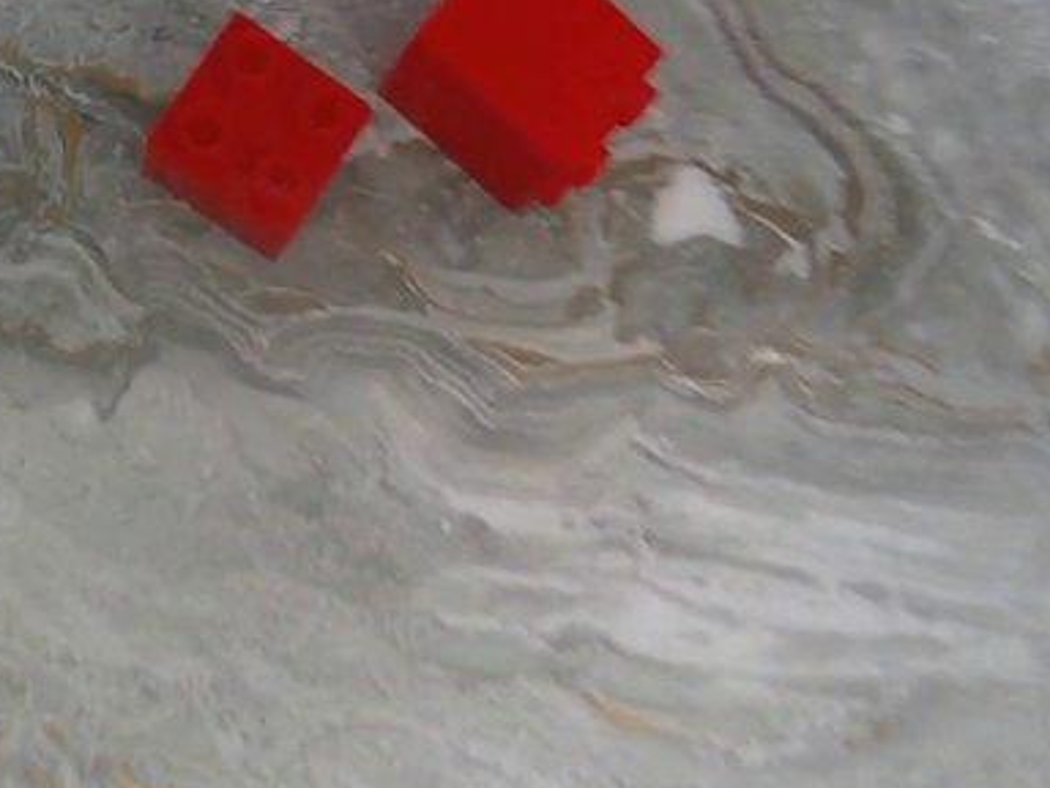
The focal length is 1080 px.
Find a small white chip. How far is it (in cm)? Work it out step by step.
Position in the image: (690, 209)
Opposite edges: (695, 165), (695, 236)
Apparent size = 236 - 165 = 71 px
True size: about 1.6 cm
Distance from the camera = focal length * true size / apparent size = 1080 * 1.6 / 71 = 24.3 cm
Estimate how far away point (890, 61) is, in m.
0.248
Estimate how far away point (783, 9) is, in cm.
24.2
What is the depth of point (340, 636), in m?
0.221
